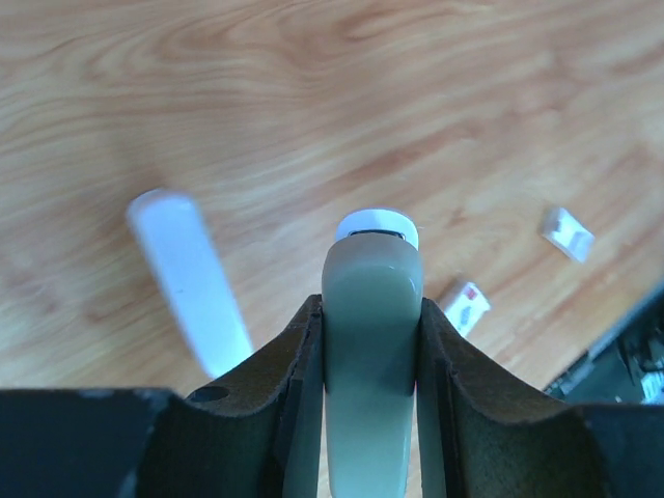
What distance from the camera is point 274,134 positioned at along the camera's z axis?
0.290 metres

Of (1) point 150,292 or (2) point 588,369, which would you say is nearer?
(1) point 150,292

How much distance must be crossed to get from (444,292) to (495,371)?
0.281 metres

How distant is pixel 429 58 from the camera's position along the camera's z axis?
0.337m

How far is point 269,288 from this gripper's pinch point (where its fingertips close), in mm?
157

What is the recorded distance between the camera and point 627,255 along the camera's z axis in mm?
470

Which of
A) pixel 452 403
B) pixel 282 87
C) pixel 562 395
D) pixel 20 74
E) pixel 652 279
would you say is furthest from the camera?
pixel 652 279

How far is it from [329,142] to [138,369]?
0.599 feet

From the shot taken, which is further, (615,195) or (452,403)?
(615,195)

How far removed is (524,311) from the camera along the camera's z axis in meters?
0.402

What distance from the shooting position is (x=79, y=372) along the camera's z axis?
0.253 m

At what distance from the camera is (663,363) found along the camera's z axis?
505 mm

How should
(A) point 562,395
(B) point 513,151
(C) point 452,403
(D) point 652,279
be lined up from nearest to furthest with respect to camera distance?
(C) point 452,403 < (B) point 513,151 < (A) point 562,395 < (D) point 652,279

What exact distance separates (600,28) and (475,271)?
287 millimetres

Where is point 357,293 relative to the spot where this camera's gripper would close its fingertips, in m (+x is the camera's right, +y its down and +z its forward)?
(-0.007, -0.007, -0.031)

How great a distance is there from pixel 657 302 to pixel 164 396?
610 mm

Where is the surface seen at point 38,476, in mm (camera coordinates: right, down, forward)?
(-20, 15, 32)

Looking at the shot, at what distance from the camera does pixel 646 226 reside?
484 mm

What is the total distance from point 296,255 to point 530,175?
0.235 metres

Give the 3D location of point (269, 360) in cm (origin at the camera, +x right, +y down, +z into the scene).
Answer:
(-1.3, 2.3, 9.3)

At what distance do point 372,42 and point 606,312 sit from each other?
1.232 ft

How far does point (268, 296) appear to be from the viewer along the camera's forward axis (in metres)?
0.296

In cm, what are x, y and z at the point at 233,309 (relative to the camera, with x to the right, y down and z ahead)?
(-5.1, 3.2, 24.5)

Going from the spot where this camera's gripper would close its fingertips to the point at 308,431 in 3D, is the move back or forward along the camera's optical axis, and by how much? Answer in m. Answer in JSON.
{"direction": "back", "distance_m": 0.061}

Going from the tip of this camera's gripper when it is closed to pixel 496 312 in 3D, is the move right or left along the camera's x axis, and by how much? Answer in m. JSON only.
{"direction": "right", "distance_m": 0.133}

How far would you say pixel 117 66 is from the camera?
25.1 centimetres
